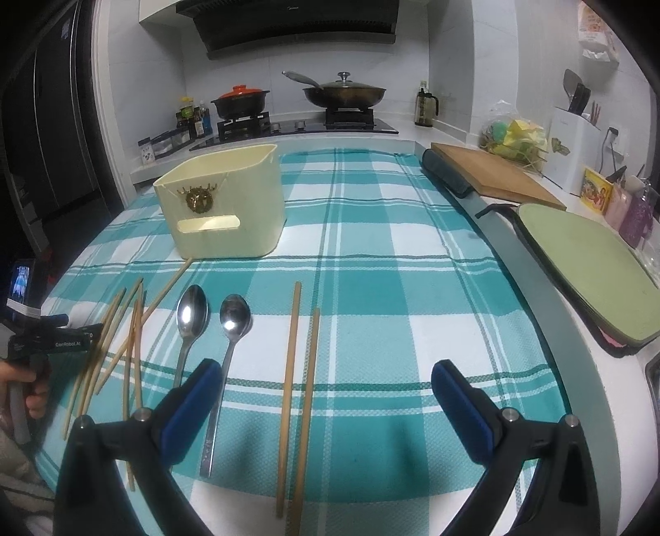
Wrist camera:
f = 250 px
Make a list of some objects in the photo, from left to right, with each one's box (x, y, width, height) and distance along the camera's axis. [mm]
cream plastic basket: [154, 144, 131, 115], 274 mm
metal spoon: [174, 285, 35, 103], 238 mm
black gas stove: [189, 109, 209, 42], 841 mm
metal spoon: [200, 294, 51, 184], 235 mm
wooden cutting board: [431, 143, 135, 67], 360 mm

